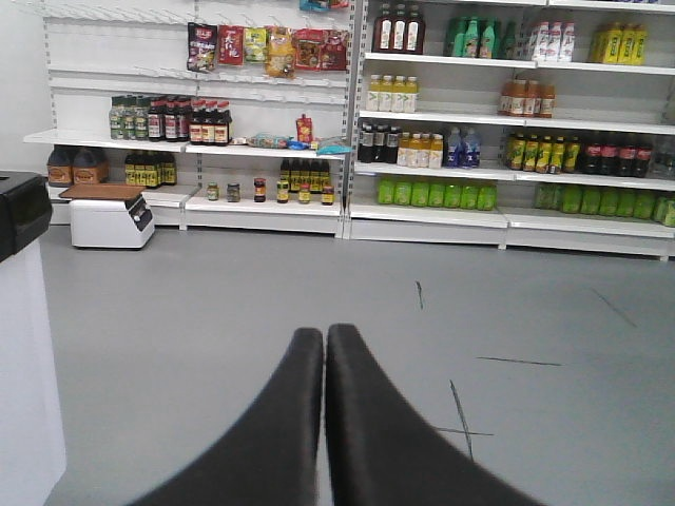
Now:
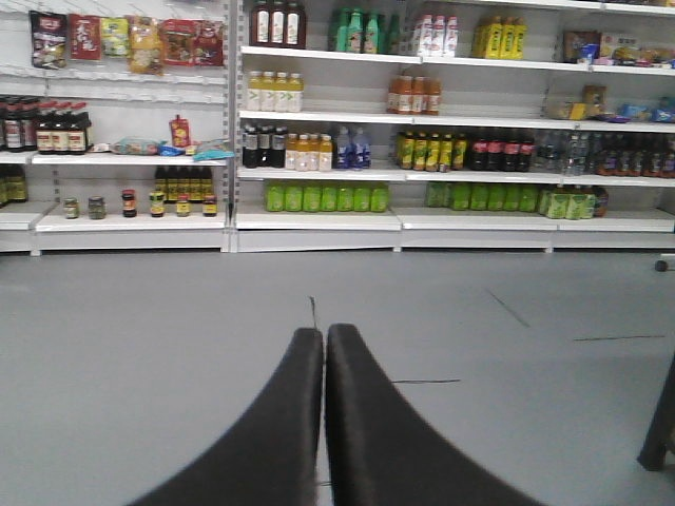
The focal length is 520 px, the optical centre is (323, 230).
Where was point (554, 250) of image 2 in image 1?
[669, 258]
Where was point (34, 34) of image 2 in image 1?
[190, 42]
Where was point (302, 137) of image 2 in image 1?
[415, 136]
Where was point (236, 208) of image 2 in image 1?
[350, 199]
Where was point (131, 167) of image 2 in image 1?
[262, 158]
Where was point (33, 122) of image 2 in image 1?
[186, 117]
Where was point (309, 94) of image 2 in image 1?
[424, 96]
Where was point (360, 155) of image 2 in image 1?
[469, 154]
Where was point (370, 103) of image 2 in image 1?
[482, 105]
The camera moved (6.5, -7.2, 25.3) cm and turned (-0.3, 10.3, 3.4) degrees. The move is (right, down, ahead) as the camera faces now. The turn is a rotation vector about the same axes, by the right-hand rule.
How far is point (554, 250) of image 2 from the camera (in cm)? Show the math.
In image 1: (669, 258)
Lens distortion: small
Corrected for the turn = (669, 258) rotated by (0.3, -10.3, -3.4) degrees = (548, 237)
Shift in y = 237 - 250 = -13 px
Pixels from centre = 237 - 230 = 7 px
Depth = (focal length * move down - pixels from centre * move ahead) / shift = (520 * (-7.2) - 7 * 25.3) / (-13) = (-3744 - 177.1) / (-13) = -3921.1 / (-13) = 301.6 cm
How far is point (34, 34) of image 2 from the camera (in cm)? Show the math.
In image 1: (190, 42)
Lens distortion: small
Corrected for the turn = (190, 42) rotated by (0.3, -10.3, -3.4) degrees = (72, 38)
Shift in x = 72 - 34 = 38 px
Pixels from centre = 72 - 323 = -251 px
Depth = (focal length * move right - pixels from centre * move ahead) / shift = (520 * 6.5 - (-251) * 25.3) / 38 = (3380 - (-6350.3)) / 38 = 9730.3 / 38 = 256.1 cm
